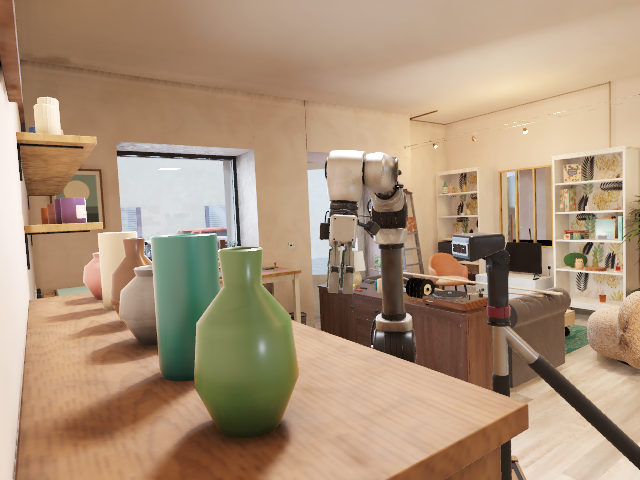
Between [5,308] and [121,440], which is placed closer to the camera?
[121,440]

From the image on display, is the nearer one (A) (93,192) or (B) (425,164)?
(A) (93,192)

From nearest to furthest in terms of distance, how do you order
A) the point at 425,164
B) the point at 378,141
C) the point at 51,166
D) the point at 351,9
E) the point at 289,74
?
the point at 51,166
the point at 351,9
the point at 289,74
the point at 378,141
the point at 425,164

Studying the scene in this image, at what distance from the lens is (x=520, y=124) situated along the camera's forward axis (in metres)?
6.090

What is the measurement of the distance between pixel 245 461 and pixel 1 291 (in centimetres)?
24.2

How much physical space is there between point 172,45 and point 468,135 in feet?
16.245

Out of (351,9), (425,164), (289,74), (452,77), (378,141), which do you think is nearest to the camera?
(351,9)

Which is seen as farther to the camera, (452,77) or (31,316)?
(452,77)

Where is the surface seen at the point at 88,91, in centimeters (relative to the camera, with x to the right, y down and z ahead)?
(-221.3, -142.0, 396.8)

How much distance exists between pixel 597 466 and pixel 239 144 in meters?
4.278

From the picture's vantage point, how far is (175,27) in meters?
3.197

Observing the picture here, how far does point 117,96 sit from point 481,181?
5.017m

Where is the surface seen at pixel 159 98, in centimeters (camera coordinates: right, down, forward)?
(-167.7, -147.8, 433.6)

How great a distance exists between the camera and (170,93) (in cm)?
439.7

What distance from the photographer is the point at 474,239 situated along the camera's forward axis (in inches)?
34.57

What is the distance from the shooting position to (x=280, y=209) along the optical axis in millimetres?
5178

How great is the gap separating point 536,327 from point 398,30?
271.3 cm

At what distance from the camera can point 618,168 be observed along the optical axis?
200.29 inches

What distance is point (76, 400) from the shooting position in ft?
1.385

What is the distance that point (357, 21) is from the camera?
323.4 centimetres

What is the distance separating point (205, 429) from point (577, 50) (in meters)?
4.951

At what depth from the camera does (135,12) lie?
9.660 feet

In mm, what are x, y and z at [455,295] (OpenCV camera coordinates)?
(1047, 429, 3206)
